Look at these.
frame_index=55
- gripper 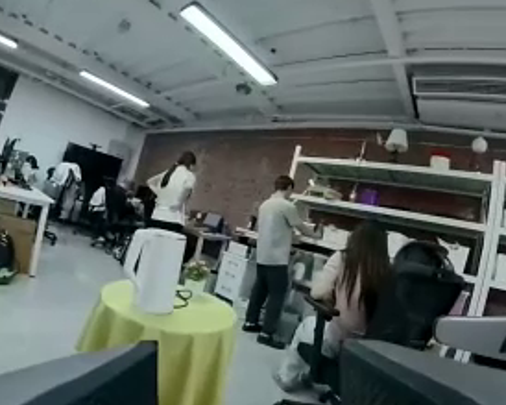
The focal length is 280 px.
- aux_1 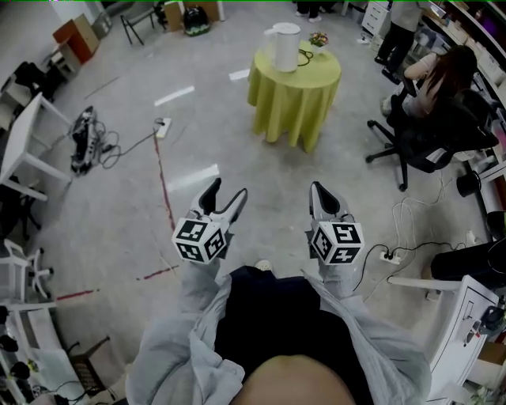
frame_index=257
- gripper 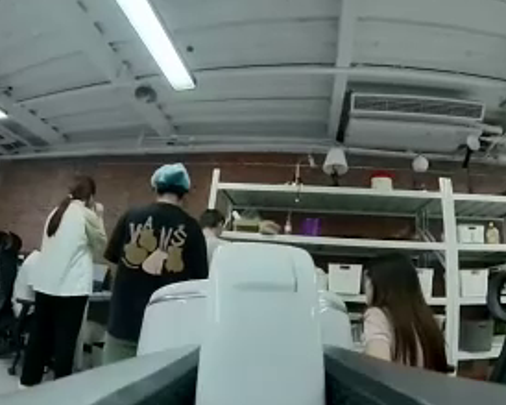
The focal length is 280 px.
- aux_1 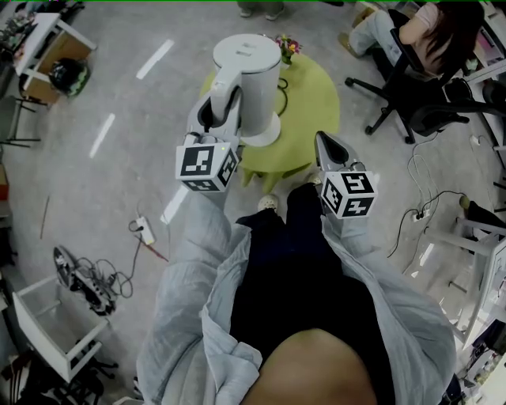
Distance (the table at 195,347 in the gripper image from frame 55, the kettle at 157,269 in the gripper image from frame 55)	0.25 m.
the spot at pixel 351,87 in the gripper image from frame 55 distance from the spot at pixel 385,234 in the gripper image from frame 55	2.24 m.
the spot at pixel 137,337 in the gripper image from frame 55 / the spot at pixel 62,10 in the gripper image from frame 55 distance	3.73 m.
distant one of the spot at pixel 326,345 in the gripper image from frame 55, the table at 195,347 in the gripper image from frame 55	The spot at pixel 326,345 in the gripper image from frame 55.
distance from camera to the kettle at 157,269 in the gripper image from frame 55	0.79 m.
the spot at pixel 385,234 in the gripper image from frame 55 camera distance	1.41 m.
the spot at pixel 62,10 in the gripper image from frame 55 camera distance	2.52 m.
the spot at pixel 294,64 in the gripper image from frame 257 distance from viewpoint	2.23 m.
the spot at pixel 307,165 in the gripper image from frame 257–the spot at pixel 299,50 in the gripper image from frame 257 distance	1.10 m.
